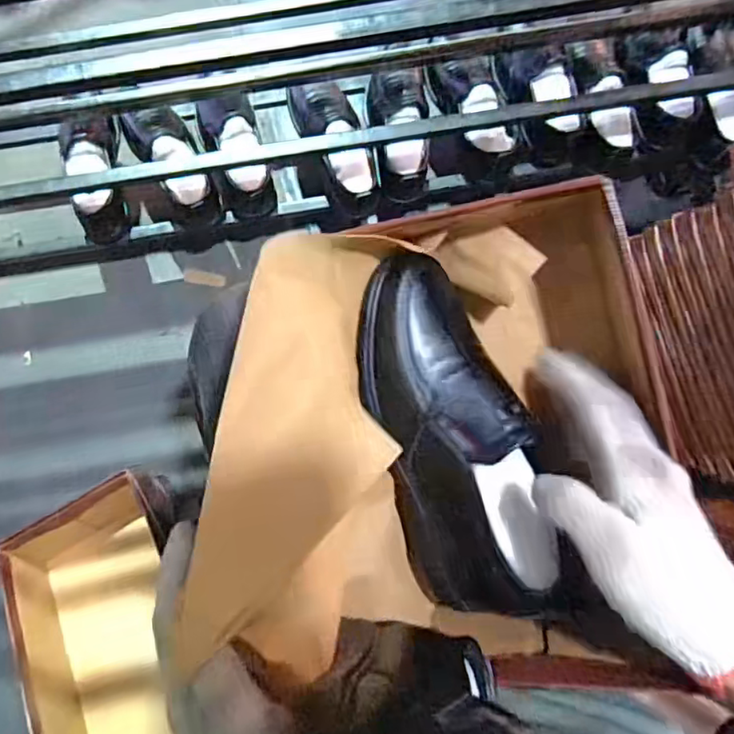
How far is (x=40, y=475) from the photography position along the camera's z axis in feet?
3.493

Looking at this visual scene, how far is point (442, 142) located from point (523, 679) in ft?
2.949

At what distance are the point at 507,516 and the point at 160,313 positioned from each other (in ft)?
2.703

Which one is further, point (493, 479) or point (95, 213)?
point (95, 213)

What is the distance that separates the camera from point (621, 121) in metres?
0.982

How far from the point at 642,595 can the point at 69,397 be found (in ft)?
3.294

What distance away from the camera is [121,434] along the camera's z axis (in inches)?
43.01

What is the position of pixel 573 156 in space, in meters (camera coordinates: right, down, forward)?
(0.325, -0.344, 0.995)

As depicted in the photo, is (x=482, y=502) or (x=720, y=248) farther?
(x=720, y=248)

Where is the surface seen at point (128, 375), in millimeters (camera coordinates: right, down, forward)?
(-449, 13, 1098)

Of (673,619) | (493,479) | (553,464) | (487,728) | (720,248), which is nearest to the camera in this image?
(487,728)

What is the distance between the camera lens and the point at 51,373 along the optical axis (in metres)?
1.070

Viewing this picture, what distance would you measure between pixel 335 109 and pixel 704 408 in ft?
2.231

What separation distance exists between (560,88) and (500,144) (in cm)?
14.2

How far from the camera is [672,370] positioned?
0.973 m

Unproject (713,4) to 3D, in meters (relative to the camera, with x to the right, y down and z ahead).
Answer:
(0.557, -0.595, 1.005)

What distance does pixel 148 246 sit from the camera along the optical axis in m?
0.970

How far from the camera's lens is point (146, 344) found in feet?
3.598

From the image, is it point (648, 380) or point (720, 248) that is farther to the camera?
point (648, 380)

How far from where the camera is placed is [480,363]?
467 millimetres

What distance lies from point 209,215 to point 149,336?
0.290 m

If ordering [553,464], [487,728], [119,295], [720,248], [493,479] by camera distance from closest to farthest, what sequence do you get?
[487,728]
[493,479]
[553,464]
[720,248]
[119,295]

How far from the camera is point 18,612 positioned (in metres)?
0.775
